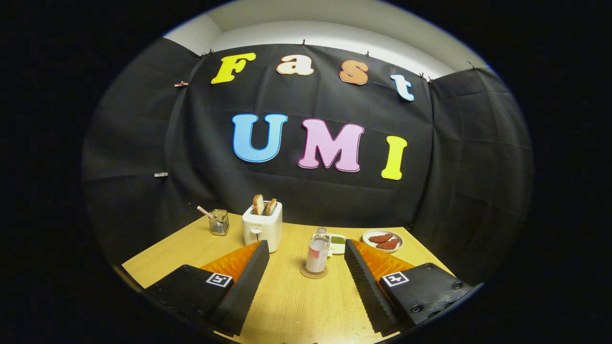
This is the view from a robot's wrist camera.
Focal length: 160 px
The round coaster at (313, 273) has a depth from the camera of 387 millimetres.
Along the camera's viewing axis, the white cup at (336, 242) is 584 millimetres out.
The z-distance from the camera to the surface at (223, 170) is 759 millimetres.
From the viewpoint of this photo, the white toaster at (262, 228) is 450 millimetres away.
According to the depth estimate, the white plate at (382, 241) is 585 millimetres from the camera.
